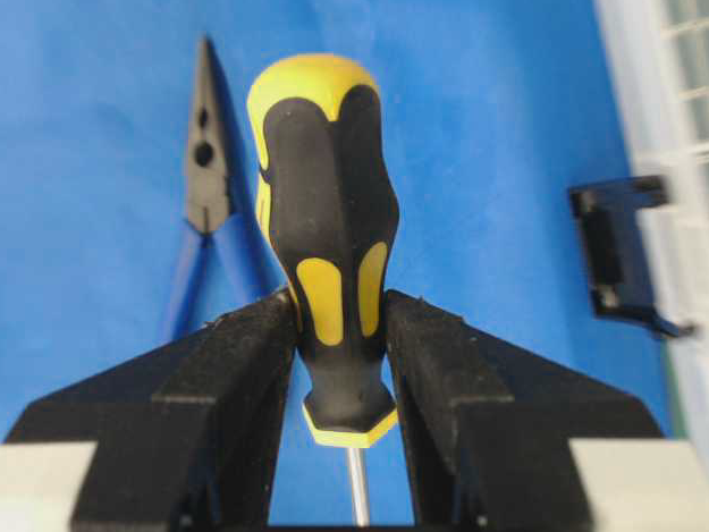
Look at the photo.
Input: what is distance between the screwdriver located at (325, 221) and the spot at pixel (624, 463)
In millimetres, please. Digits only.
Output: 62
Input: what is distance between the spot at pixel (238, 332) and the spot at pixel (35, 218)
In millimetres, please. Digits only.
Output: 240
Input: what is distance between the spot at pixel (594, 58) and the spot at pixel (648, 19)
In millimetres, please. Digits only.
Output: 21
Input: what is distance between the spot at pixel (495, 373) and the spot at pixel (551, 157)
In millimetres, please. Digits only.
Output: 197
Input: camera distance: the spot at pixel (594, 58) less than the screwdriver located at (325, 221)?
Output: no
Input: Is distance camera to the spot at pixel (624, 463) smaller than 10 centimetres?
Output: yes
